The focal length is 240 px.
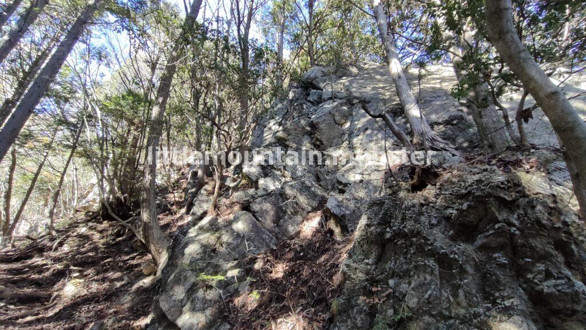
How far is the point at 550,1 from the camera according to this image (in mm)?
3072

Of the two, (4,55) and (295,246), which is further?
(4,55)

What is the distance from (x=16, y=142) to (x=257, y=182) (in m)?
8.79

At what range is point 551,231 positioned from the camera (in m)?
2.21

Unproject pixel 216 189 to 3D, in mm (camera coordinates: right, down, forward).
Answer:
(-2026, 633, 6434)

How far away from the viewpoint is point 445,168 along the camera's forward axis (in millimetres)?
3355

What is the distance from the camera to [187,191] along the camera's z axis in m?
9.40

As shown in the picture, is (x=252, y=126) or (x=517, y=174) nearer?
(x=517, y=174)

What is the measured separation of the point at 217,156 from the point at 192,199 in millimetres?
3029

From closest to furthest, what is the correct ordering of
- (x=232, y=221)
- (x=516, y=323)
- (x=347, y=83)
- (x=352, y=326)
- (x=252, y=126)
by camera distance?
1. (x=516, y=323)
2. (x=352, y=326)
3. (x=232, y=221)
4. (x=252, y=126)
5. (x=347, y=83)

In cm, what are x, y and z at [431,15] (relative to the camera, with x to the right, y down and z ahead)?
(242, -261, 428)

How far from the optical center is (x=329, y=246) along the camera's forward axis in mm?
4324

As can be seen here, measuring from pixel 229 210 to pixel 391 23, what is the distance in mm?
8143

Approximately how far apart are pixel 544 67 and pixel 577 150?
2983 millimetres

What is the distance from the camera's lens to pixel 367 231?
3229 millimetres

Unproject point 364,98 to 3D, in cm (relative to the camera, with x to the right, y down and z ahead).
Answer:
(255, -235, 866)

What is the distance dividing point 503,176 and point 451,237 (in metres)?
0.86

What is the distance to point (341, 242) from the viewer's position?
4242 millimetres

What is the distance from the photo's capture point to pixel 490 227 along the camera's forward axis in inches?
97.2

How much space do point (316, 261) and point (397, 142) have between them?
4.03m

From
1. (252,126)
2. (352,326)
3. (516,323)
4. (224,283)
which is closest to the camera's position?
(516,323)

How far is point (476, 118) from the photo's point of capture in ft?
18.0

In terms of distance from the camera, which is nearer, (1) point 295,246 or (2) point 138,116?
(1) point 295,246
